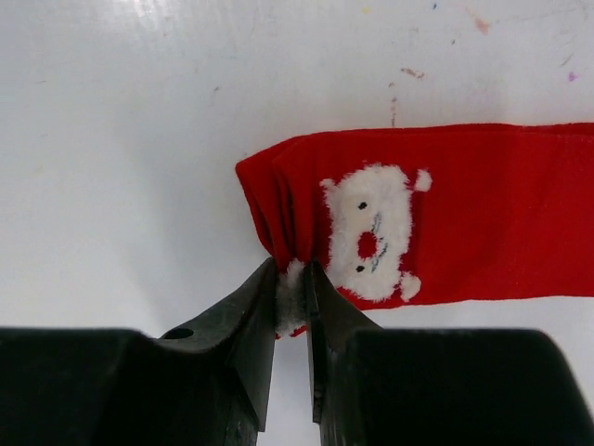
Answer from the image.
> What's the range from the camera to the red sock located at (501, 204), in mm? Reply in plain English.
The red sock located at (501, 204) appears at a camera distance of 139 mm.
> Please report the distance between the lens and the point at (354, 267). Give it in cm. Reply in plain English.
In this image, the depth of the point at (354, 267) is roughly 14.5 cm.
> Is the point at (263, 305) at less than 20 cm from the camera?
yes
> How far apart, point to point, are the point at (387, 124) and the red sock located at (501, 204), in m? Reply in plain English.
The direct distance between the point at (387, 124) and the red sock located at (501, 204) works out to 0.053 m.
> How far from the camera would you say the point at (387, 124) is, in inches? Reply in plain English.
Along the camera's viewing axis, the point at (387, 124) is 5.4 in out.
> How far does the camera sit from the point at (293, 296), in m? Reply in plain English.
Looking through the camera, the point at (293, 296) is about 0.136 m away.
